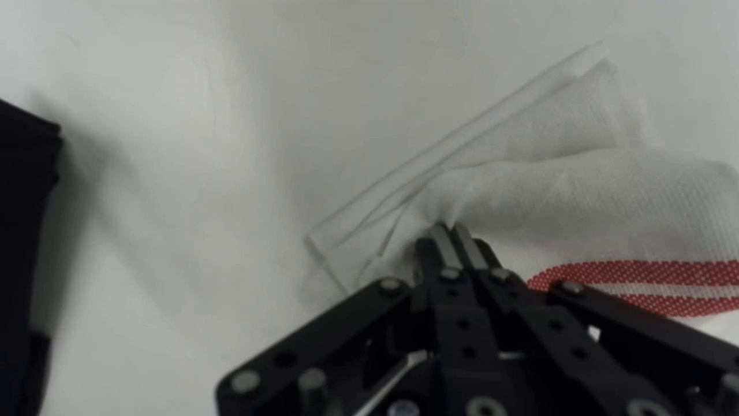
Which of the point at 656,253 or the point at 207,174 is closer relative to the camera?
the point at 656,253

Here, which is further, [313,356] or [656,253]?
[656,253]

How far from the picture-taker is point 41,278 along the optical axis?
0.634 ft

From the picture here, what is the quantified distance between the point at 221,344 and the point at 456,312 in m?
0.14

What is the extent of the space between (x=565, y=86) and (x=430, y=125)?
0.06 metres

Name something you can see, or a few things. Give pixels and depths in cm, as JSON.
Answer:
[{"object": "white cloth", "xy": [548, 190], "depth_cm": 15.4}]

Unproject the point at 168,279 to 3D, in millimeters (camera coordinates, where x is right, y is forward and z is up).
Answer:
(-92, 195, -33)

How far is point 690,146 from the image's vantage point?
0.19 m

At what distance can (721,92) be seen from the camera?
0.18 m

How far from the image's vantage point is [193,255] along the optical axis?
19.2 cm

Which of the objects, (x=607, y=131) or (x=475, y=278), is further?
(x=607, y=131)

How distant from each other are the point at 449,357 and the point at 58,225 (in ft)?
0.60

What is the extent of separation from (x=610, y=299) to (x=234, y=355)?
0.547 feet

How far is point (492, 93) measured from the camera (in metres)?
0.18

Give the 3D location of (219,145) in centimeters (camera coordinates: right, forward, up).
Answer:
(-6.3, 17.9, 2.7)

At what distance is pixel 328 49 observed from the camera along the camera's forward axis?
0.558 feet

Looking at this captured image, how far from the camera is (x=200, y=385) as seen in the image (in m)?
0.21

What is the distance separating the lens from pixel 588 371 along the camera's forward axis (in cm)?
8.3
